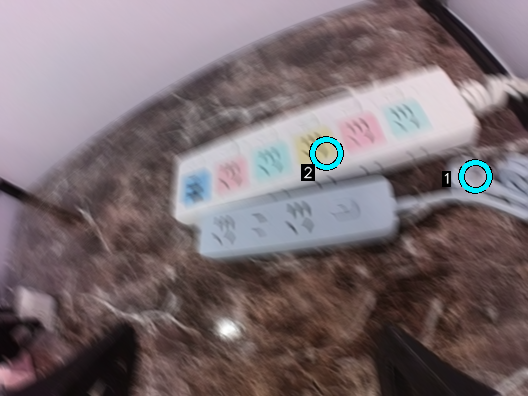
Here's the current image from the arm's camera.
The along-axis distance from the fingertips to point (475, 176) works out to 0.095 meters.
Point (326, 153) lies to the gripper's right.
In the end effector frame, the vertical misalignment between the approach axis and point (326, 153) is 0.022 meters up.
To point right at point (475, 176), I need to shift 0.161 meters to the right and 0.031 meters up.
